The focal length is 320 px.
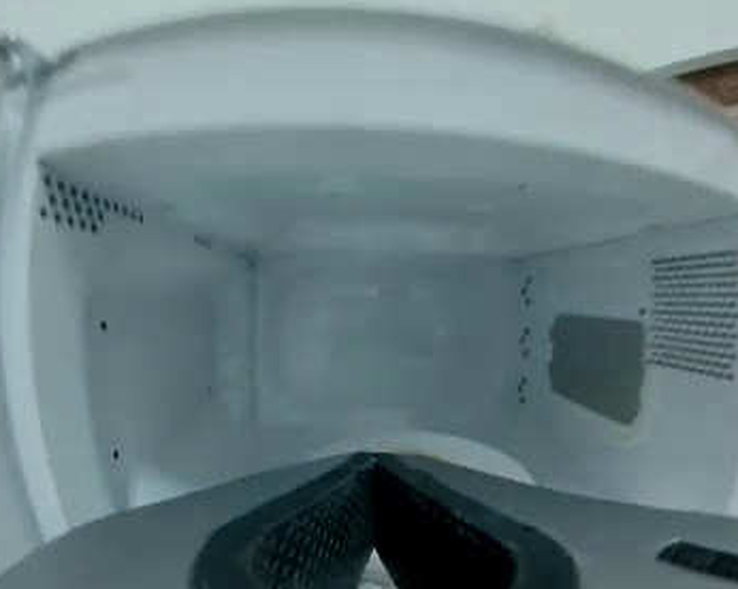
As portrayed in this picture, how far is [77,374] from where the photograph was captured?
0.092 m

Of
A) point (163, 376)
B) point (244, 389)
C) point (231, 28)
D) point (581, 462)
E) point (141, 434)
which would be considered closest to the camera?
point (231, 28)

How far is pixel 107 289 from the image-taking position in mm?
113

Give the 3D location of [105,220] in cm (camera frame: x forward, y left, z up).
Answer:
(10.9, 10.8, 3.1)

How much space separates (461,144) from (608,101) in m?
0.049

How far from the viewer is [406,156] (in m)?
0.093

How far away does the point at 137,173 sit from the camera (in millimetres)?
93

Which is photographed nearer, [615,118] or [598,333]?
[615,118]

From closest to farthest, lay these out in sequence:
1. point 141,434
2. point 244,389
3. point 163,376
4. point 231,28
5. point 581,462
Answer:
point 231,28, point 141,434, point 163,376, point 581,462, point 244,389

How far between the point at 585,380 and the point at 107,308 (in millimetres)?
306

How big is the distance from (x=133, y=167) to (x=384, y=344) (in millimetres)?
270

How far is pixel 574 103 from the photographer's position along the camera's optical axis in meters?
0.074

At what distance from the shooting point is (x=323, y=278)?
31.9 centimetres

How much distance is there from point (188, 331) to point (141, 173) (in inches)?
5.15

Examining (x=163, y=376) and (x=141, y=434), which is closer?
(x=141, y=434)

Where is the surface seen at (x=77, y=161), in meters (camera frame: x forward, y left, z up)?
(0.074, 0.089, 0.041)

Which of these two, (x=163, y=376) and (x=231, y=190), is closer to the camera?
(x=231, y=190)

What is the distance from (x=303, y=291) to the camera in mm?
317

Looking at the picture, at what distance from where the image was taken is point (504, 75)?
7.1cm

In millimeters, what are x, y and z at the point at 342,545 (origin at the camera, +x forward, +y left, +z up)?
(82, 8, -76)

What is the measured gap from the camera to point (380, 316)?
1.059 ft

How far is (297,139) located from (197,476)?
21.4cm

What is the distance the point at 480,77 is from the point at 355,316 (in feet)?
0.870
